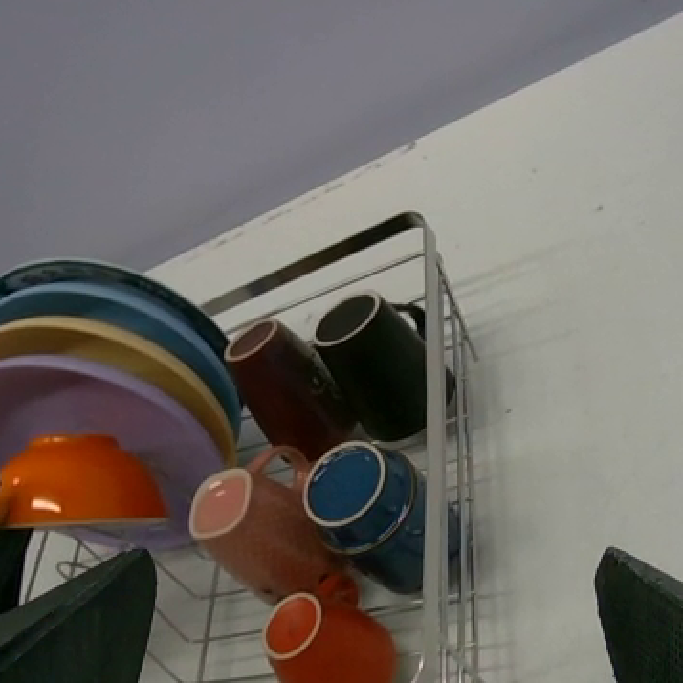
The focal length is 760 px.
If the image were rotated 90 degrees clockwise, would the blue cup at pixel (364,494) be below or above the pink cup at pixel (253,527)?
below

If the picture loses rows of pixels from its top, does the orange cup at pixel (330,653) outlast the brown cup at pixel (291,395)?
yes

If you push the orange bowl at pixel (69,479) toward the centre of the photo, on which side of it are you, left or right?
left

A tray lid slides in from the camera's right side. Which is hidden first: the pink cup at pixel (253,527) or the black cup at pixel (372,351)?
the black cup

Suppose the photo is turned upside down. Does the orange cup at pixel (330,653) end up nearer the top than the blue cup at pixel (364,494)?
yes

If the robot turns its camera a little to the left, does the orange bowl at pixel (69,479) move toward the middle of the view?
yes

